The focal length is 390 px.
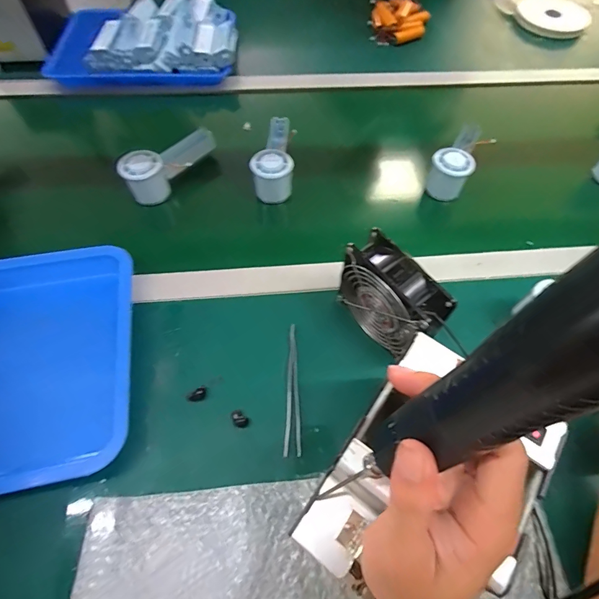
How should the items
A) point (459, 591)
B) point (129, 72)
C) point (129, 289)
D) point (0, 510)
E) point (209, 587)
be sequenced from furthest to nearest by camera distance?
point (129, 72) > point (129, 289) > point (0, 510) > point (209, 587) > point (459, 591)

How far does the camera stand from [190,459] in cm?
43.4

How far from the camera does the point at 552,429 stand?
27.5 cm

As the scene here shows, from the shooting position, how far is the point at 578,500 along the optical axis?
406mm

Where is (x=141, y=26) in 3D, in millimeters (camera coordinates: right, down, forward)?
(-289, -501, 697)

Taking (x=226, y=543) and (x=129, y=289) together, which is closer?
(x=226, y=543)

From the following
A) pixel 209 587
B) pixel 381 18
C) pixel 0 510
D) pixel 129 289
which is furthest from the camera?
pixel 381 18

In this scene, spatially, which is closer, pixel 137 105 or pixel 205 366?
pixel 205 366

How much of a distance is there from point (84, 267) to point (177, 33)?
1.656ft

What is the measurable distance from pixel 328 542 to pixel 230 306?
0.275 meters

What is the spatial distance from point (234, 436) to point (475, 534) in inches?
12.22

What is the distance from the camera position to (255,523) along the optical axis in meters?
0.374

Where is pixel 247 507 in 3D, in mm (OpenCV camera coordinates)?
(-49, 196, 379)

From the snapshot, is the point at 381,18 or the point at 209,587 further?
the point at 381,18

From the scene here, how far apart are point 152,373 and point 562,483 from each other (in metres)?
0.463

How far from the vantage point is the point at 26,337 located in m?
0.500

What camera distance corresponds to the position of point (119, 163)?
53.2cm

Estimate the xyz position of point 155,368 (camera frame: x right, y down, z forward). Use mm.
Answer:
(-160, 75, 442)

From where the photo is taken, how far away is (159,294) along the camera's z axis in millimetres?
493

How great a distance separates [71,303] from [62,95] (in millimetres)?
454

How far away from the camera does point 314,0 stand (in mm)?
904

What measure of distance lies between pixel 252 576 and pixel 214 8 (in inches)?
37.37

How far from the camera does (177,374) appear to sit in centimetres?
44.0
